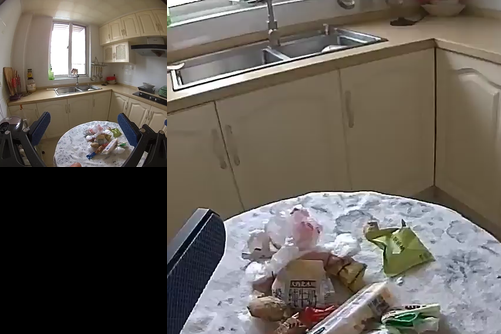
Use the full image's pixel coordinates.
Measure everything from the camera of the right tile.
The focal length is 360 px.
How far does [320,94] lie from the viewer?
4.028 ft

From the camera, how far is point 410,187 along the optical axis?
164.1 cm

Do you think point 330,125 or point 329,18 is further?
point 329,18

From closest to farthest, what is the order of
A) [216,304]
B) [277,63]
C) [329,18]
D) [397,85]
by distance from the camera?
[216,304] → [277,63] → [397,85] → [329,18]

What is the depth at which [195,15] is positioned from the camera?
1.50 metres

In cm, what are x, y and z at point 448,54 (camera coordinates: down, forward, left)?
(-43.3, 131.3, -44.5)

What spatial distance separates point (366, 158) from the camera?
4.716 feet

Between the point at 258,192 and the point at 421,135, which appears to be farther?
the point at 421,135

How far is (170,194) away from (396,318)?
0.98 metres

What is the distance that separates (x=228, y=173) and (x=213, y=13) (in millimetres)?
799

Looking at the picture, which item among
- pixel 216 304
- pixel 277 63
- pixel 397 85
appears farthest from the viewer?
pixel 397 85

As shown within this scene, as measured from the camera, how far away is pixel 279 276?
18.45 inches

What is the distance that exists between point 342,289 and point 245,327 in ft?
0.48

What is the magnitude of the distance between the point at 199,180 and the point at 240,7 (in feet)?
2.90

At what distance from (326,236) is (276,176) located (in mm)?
723

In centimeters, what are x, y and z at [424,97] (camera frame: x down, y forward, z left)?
(-28.5, 144.7, -37.1)

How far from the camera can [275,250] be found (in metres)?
0.51

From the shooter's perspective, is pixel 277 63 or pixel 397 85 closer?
pixel 277 63

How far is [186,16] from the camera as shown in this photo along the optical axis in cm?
149.5

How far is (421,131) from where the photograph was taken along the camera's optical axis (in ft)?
4.99

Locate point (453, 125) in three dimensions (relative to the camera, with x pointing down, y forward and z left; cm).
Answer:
(-16.7, 144.8, -49.5)

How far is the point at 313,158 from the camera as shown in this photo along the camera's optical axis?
4.356 feet

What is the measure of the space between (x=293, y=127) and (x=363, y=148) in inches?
12.37
